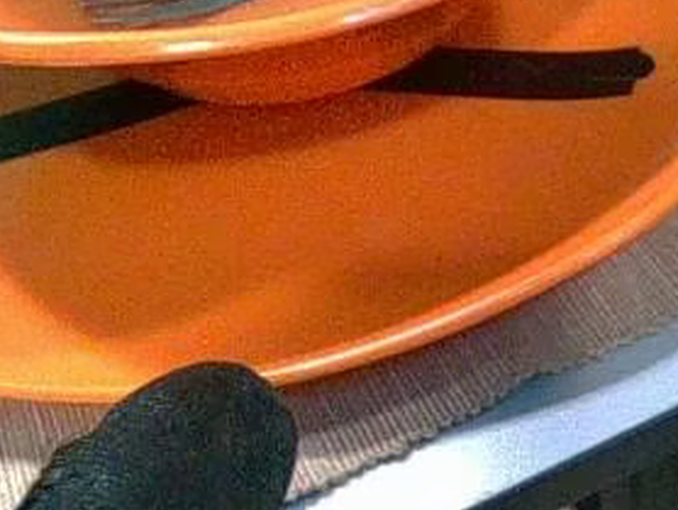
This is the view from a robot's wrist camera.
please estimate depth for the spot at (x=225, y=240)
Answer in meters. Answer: The depth of the spot at (x=225, y=240) is 0.201 m.
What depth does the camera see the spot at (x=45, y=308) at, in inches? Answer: Measured from the camera, the spot at (x=45, y=308) is 7.8 in away.
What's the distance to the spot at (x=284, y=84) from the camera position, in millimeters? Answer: The distance between the lens and the spot at (x=284, y=84) is 201 mm.
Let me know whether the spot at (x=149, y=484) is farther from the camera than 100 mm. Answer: no
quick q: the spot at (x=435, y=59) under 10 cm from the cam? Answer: no
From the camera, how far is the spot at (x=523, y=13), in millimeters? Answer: The distance from the camera to the spot at (x=523, y=13) is 221 mm.
